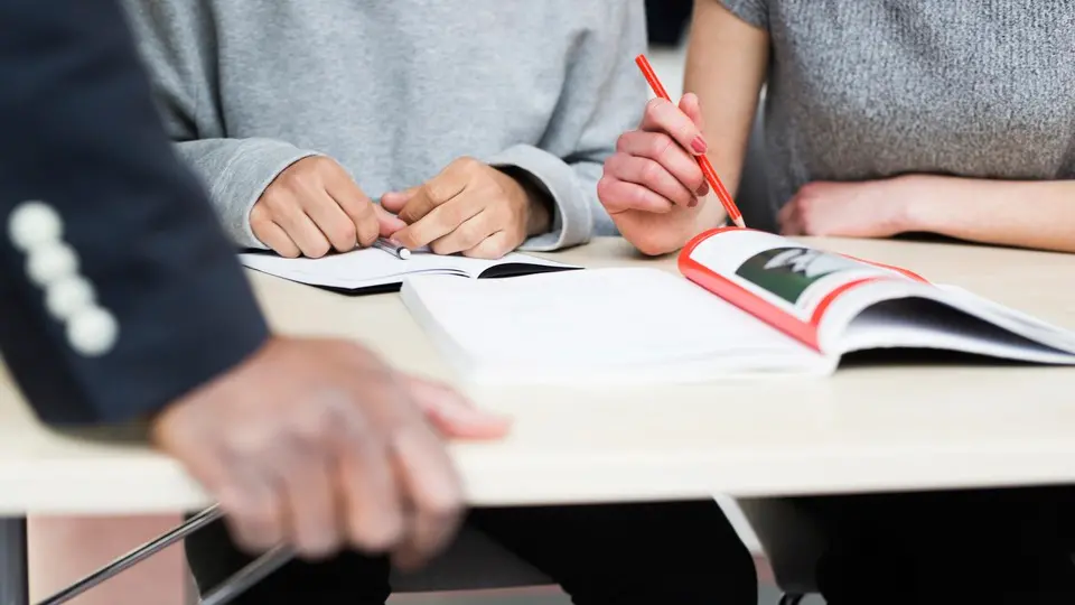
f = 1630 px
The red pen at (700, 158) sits 1.25 m from the camera.
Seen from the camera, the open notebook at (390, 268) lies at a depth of 1.16 m.
